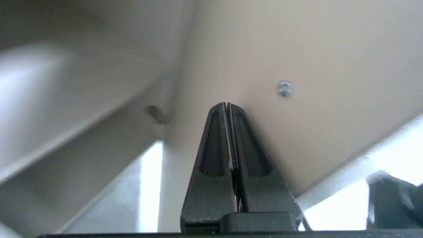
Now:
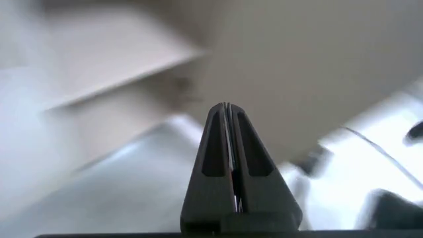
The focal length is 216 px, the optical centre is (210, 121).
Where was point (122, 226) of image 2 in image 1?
out of view
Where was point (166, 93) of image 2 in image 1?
[136, 123]
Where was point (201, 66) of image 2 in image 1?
[167, 88]
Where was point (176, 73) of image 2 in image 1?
[142, 100]
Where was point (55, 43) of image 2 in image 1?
out of view
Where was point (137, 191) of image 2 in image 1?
out of view
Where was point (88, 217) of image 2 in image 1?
out of view
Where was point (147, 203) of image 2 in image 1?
out of view
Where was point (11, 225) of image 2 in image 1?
out of view
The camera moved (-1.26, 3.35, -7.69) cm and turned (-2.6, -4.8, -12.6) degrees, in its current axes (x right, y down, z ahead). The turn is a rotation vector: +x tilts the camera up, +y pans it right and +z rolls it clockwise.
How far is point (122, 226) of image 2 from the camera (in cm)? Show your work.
Same point in image 1: out of view, so can't triangulate
Depth by eye ≈ 66.2 cm
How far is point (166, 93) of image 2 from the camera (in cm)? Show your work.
Same point in image 1: (136, 123)
Lens distortion: small
With the camera's turn undone = (136, 123) rotated by (2.6, 4.8, 12.6) degrees = (158, 99)
Parallax in x = 158 - 166 = -8 px, too small to triangulate
Depth by eye ≈ 82.4 cm
